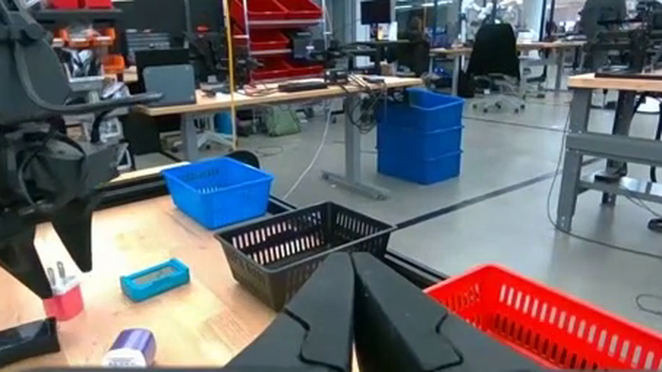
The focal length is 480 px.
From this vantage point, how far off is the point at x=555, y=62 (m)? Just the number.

5.79

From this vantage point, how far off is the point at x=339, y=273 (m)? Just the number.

0.09

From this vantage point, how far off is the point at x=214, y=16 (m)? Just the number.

3.79

